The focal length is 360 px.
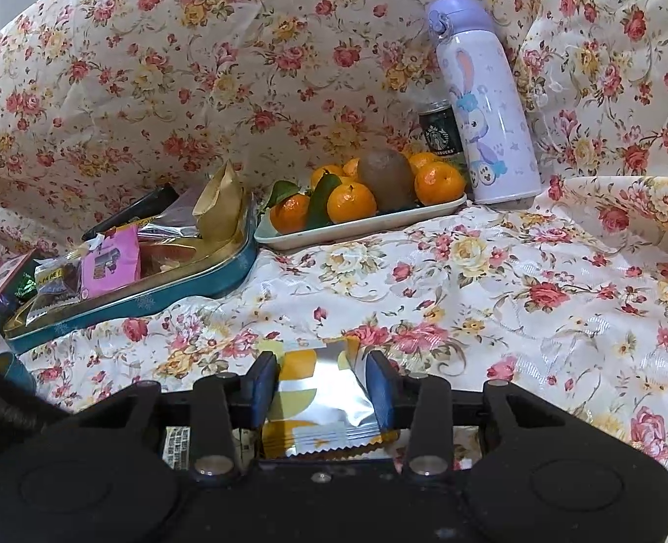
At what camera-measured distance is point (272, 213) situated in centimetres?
31.7

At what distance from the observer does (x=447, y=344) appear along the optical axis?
17.2 centimetres

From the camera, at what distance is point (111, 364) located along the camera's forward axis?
0.750 ft

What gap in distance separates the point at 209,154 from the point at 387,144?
8.04 inches

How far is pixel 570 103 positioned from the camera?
25.1 centimetres

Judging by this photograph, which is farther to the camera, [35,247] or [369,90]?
[35,247]

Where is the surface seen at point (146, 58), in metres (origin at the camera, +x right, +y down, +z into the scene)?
(-0.194, -0.224, 0.299)

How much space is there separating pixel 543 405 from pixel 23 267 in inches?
20.07

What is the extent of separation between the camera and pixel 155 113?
0.340 m

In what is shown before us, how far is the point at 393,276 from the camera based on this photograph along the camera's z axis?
23.7cm

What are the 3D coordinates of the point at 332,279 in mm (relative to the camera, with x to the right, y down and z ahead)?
(-1, 5, 253)

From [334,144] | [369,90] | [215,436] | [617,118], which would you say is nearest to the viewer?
[215,436]

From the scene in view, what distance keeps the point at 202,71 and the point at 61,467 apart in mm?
378

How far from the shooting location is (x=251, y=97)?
34.7 cm

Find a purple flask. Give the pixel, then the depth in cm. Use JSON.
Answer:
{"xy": [486, 101], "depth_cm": 25.8}

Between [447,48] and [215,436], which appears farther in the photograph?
[447,48]

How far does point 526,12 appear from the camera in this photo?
267 mm

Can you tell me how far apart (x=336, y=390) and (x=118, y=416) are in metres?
0.075
